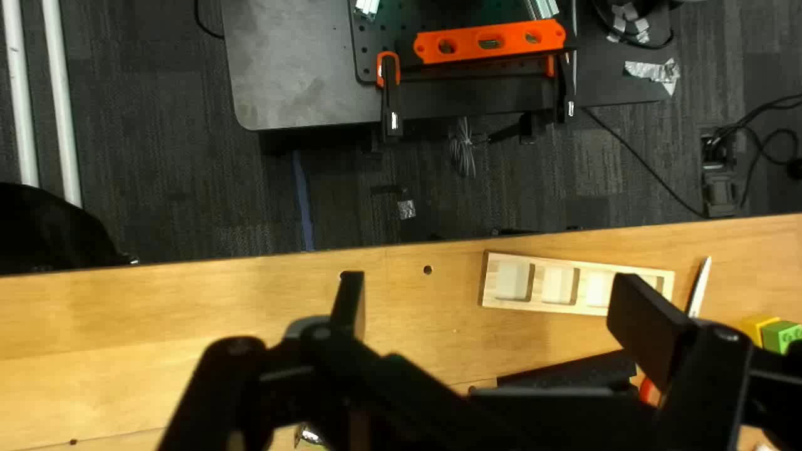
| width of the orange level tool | 0.04 m |
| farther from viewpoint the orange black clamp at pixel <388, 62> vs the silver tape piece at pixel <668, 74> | the silver tape piece |
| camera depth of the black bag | 1.01 m |
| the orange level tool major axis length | 0.20 m |
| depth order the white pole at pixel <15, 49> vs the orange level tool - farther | the white pole |
